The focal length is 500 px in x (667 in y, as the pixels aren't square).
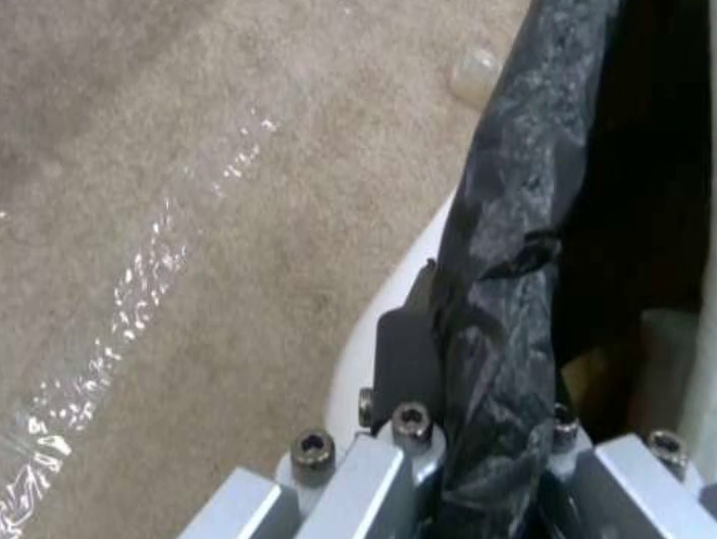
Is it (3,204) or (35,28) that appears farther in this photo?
(35,28)

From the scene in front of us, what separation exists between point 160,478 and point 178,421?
0.04m

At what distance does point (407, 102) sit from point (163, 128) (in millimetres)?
280

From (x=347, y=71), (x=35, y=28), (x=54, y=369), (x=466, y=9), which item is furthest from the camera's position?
(x=466, y=9)

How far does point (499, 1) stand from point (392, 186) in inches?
14.79

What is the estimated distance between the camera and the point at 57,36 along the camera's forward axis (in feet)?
1.66

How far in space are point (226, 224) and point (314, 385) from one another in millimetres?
140

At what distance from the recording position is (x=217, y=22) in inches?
22.76

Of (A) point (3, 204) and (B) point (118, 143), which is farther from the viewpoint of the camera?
(B) point (118, 143)

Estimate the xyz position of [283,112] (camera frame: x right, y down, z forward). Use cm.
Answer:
(-8.0, -12.6, 55.5)

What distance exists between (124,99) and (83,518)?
0.29 m

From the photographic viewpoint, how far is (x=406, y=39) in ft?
2.20

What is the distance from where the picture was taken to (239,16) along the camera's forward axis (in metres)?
0.59

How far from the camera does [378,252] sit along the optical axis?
52.2 cm

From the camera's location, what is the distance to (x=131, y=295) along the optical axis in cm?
42.6

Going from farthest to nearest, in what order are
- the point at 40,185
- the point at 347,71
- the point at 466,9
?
the point at 466,9 → the point at 347,71 → the point at 40,185

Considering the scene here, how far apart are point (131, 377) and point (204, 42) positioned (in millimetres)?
293

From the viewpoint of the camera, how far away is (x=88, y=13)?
52.9 cm

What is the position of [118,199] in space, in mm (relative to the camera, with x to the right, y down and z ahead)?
(-207, -45, 457)

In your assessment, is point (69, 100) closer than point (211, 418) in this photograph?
No

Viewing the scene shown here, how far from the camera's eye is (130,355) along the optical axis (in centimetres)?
40.6

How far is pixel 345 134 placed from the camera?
1.874 ft

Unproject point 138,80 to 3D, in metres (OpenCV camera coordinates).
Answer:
(-0.213, -0.137, 0.515)
